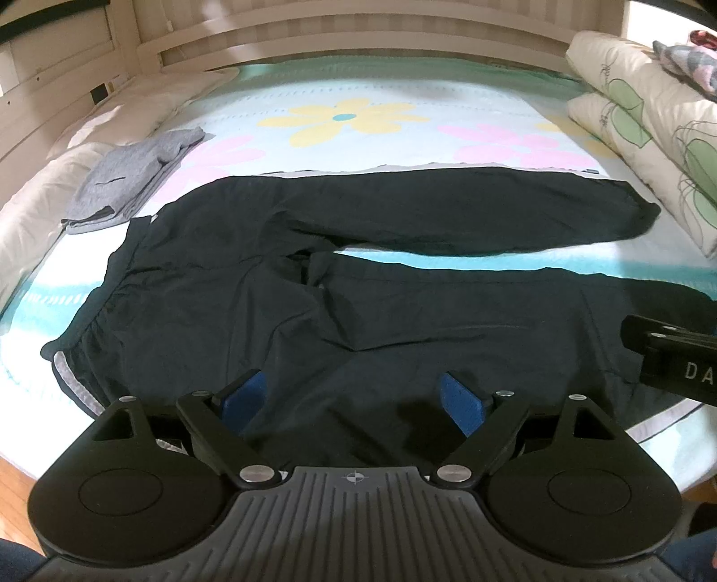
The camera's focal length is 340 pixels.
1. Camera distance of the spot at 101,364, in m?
0.246 meters
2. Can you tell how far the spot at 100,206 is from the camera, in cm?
42.5 centimeters
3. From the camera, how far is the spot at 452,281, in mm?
301 millimeters
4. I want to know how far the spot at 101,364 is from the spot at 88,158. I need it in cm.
59.3 centimeters
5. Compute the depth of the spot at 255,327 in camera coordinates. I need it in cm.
26.4 centimeters
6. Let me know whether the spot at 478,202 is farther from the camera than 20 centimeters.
yes
